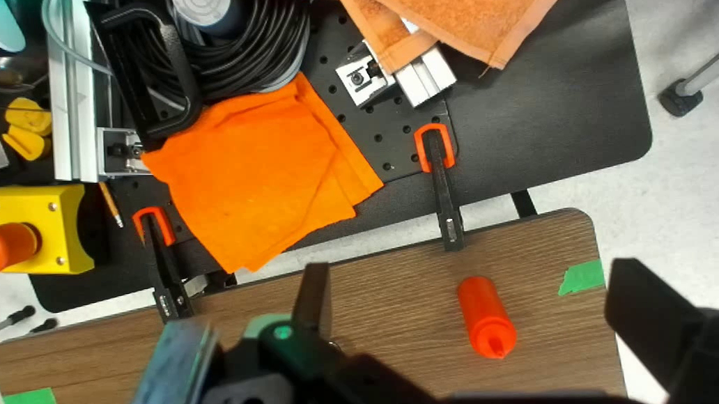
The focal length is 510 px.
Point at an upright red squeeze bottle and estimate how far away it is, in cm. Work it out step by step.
Location: (483, 315)
Endpoints: (465, 326), (505, 309)
Size in pixels = √((505 - 465)² + (326 - 309)²) = 43 px
True size ≈ 3.4 cm
Distance = focal length × true size / size in pixels = 510 × 3.4 / 43 = 40.3 cm
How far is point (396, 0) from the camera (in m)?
0.342
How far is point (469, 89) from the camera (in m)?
0.429
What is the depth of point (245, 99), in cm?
41.5
